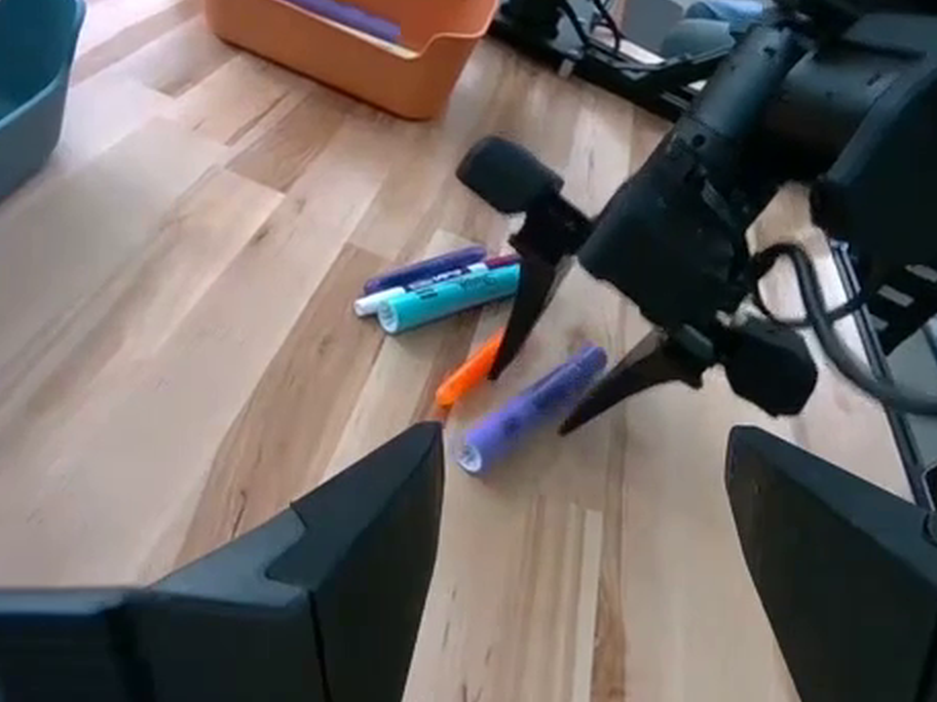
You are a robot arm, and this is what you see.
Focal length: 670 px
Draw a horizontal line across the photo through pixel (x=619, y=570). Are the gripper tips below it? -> no
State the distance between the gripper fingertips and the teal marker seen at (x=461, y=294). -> 11.0 in
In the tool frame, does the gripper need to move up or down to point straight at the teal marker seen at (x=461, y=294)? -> down
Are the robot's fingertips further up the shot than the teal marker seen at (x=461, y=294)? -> no
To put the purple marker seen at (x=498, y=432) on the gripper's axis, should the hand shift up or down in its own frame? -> down
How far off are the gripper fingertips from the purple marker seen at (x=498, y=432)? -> 8.5 in
